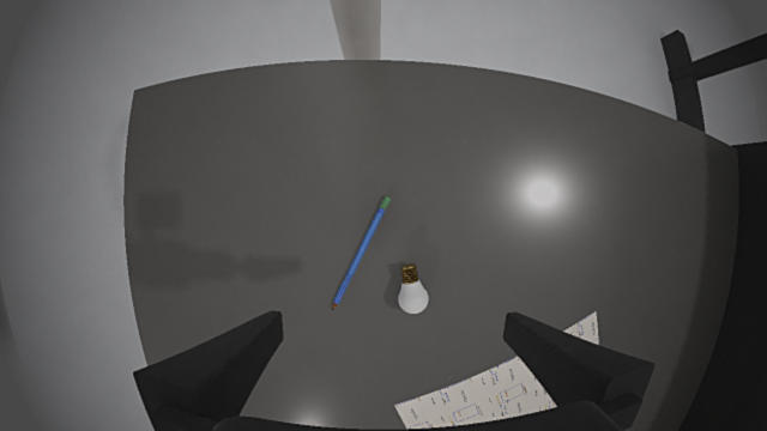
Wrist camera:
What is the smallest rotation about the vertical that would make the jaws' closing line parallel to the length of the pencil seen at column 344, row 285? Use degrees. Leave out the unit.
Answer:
65
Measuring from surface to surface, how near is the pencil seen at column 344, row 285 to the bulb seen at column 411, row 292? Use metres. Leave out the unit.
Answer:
0.040
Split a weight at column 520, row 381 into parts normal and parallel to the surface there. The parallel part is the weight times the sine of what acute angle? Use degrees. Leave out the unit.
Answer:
0
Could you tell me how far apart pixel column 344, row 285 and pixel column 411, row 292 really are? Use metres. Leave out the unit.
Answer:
0.071
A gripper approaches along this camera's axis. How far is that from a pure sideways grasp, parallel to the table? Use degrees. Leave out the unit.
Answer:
87
